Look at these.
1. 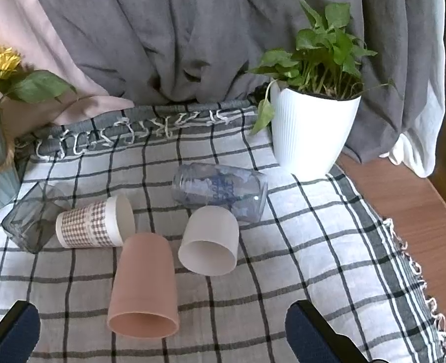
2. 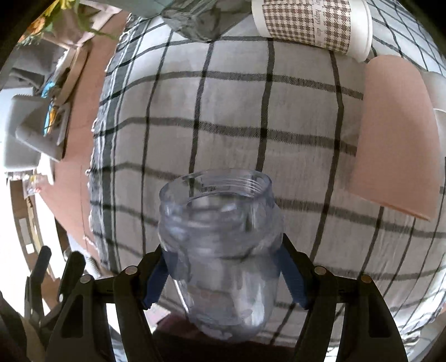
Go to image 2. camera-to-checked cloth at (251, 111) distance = 13 cm
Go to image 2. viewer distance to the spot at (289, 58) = 11 cm
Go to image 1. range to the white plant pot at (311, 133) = 42 cm
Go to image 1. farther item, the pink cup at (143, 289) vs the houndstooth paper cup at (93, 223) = the houndstooth paper cup
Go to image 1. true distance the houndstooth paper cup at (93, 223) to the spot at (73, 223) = 3 cm
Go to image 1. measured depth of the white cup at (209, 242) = 33 cm
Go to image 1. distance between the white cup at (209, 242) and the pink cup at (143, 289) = 9 cm
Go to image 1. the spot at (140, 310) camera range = 25 cm
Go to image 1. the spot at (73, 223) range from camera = 35 cm
